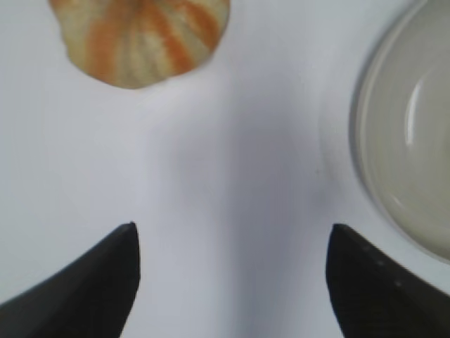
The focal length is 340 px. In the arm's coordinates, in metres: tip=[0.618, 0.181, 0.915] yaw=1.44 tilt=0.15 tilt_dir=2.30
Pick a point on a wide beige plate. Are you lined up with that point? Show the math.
Wide beige plate: at (403, 107)
Where the gripper would land: (211, 160)
Error right in the image ≈ 0.133 m
Error up in the image ≈ 0.036 m
Image right, in the arm's axes = (cos(yaw), sin(yaw)) = (cos(1.44), sin(1.44)) = (0.130, 0.991)
Image up, in the arm's axes = (-sin(yaw), cos(yaw)) = (-0.991, 0.130)
Move = error right × image right + error up × image up = 0.133 × (0.130, 0.991) + 0.036 × (-0.991, 0.130) = (-0.018, 0.136) m
New position = tip + move = (0.618, 0.181) + (-0.018, 0.136) = (0.600, 0.317) m
Length of the move = √((-0.018)² + 0.136²) = 0.137 m
Lined up (within 0.02 m)? 0.137 ≥ 0.02, so no
